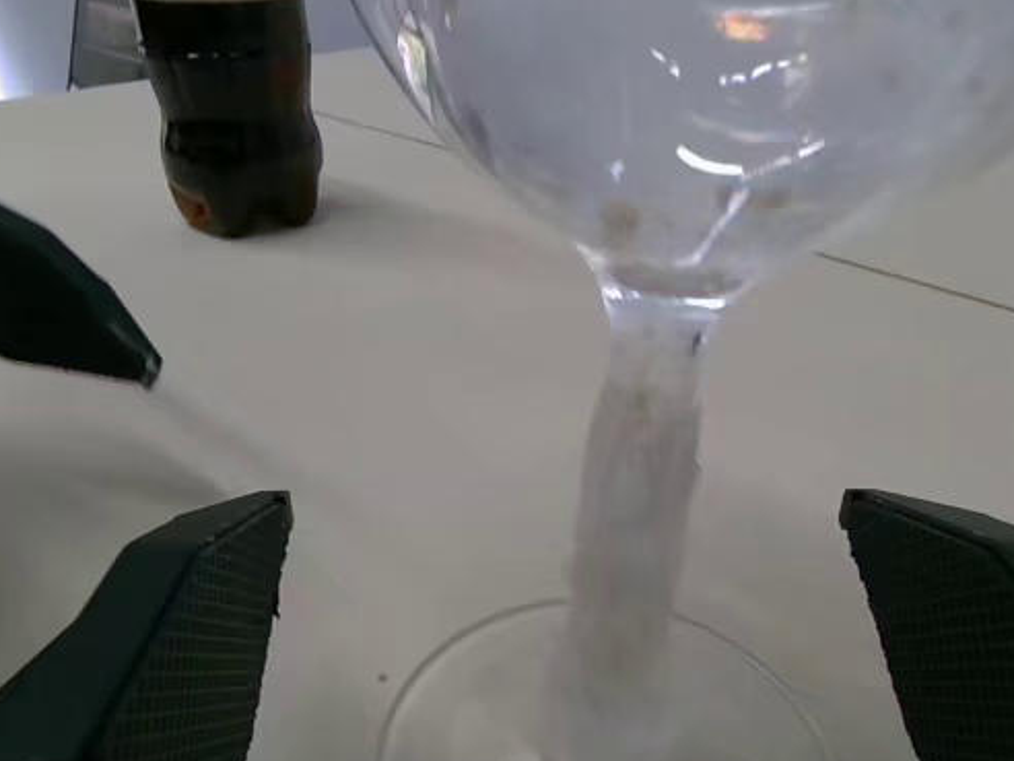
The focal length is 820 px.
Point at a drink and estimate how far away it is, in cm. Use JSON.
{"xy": [240, 106], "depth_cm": 30.2}
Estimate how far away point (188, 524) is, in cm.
8.3
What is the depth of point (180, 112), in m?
0.305
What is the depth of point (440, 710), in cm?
13.5
